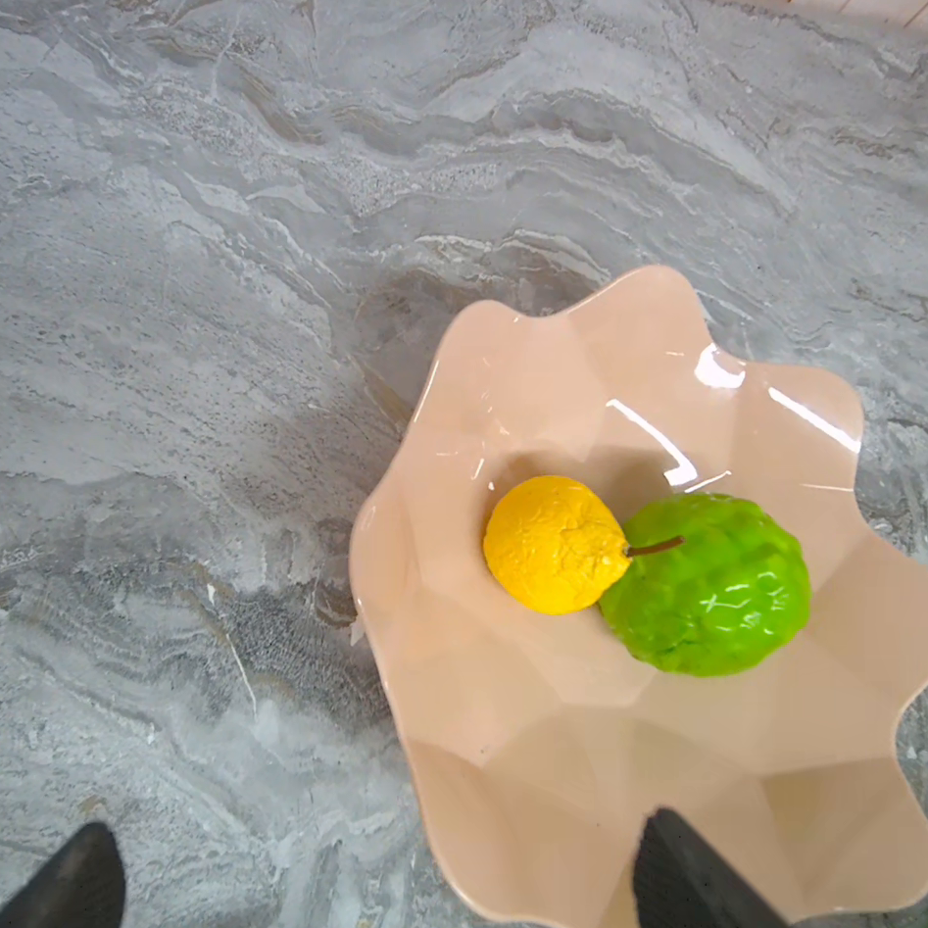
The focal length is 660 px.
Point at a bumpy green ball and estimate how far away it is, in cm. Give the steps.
Position in the image: (707, 603)
Endpoints: (683, 672), (739, 499)
Span in the image = √((739 - 683)² + (672 - 499)²) = 182 px
Actual span ≈ 6.7 cm
Depth = focal length · actual span / span in the image = 660 · 6.7 / 182 = 24.3 cm
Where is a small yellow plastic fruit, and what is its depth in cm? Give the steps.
Position in the image: (550, 542)
Endpoints: (504, 496), (602, 593)
Span in the image = √((602 - 504)² + (593 - 496)²) = 138 px
Actual span ≈ 5.1 cm
Depth = focal length · actual span / span in the image = 660 · 5.1 / 138 = 24.4 cm
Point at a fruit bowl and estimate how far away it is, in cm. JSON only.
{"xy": [557, 738], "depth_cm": 27.4}
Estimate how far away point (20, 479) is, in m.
0.259
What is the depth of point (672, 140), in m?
0.401
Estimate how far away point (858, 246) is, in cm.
41.9
